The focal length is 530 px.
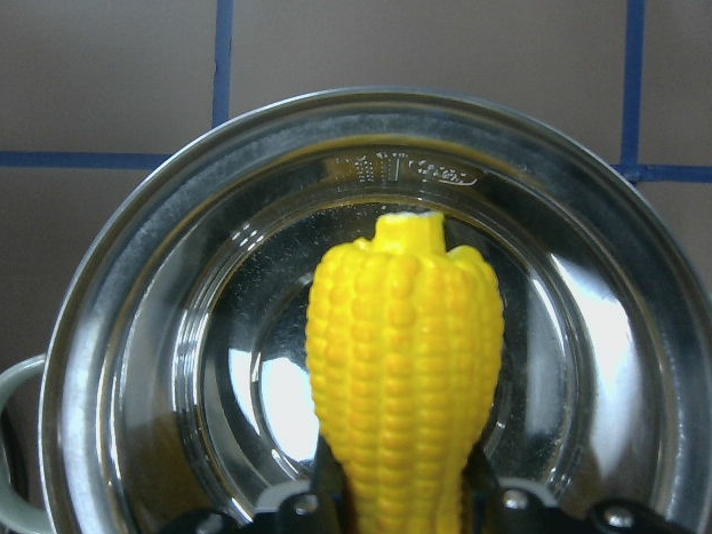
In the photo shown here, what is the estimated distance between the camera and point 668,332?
0.187m

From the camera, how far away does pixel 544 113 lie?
31.1 centimetres

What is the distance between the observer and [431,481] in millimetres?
132

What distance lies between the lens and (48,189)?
30.6 centimetres

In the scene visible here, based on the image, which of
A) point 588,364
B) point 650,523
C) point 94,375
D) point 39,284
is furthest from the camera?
point 39,284

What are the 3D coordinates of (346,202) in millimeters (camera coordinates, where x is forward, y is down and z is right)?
(237, -29, -4)

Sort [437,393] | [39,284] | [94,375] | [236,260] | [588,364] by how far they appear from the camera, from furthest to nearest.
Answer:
[39,284] > [236,260] > [588,364] > [94,375] > [437,393]

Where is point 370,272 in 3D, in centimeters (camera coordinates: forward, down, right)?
(13.3, 0.1, 0.4)

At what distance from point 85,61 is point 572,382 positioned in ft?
1.049

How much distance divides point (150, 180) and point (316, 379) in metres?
0.096

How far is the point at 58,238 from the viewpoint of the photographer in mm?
305

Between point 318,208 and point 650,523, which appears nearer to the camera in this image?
point 650,523

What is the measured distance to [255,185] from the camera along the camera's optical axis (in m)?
0.208

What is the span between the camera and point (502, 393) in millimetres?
254

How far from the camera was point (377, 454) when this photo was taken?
131 mm

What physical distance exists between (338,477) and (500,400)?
0.469 feet

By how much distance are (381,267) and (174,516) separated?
0.436 ft

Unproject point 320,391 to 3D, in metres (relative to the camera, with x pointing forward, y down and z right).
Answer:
(0.140, 0.033, -0.009)

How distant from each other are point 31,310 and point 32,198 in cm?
6.5

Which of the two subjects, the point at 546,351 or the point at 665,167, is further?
the point at 665,167

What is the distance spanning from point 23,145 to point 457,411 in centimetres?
30.8

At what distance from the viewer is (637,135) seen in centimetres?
30.8

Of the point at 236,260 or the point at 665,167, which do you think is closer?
the point at 236,260
